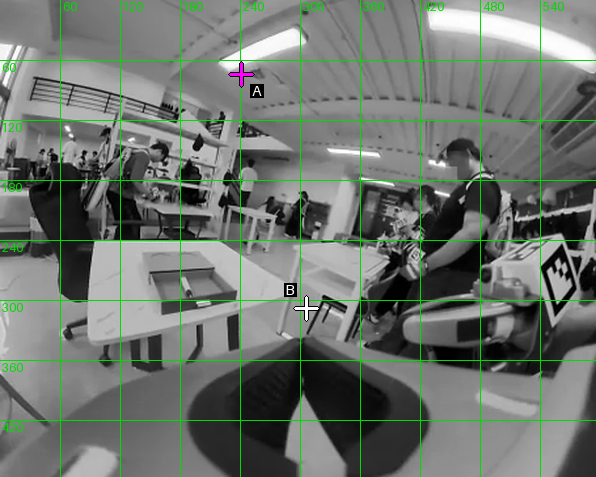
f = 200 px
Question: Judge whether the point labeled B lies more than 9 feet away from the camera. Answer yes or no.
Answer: No.

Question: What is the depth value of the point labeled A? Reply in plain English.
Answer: The depth is 8.3 feet.

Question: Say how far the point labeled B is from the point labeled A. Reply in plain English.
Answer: About 11.7 feet apart.

